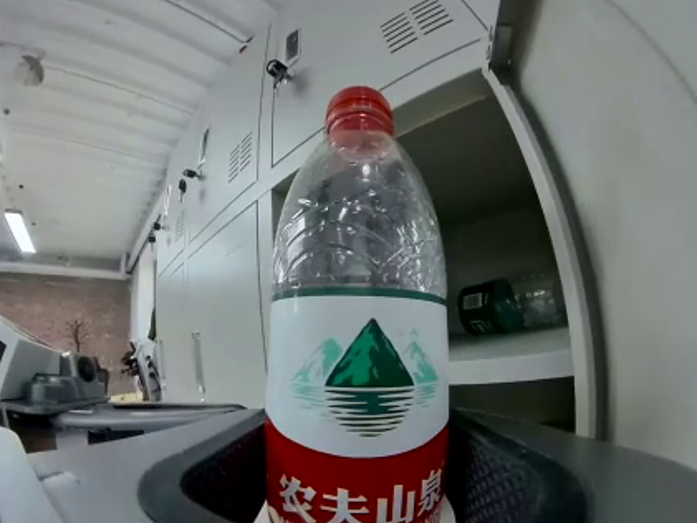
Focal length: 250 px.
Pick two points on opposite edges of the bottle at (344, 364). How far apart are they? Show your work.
True span ≈ 5.3 cm
Edges: (269, 364), (446, 364)
Apparent span = 446 - 269 = 177 px
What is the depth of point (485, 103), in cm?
19.1
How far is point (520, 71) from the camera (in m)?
0.116
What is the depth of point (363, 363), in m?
0.061
